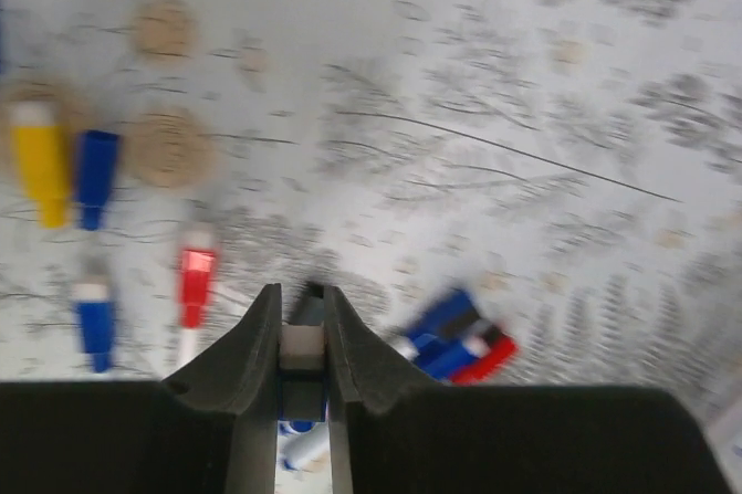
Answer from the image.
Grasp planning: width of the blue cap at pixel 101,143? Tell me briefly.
Measured across, the blue cap at pixel 101,143 comes to 1.1 cm.
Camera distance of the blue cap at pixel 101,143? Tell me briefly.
Along the camera's viewing axis, the blue cap at pixel 101,143 is 15.2 cm out.
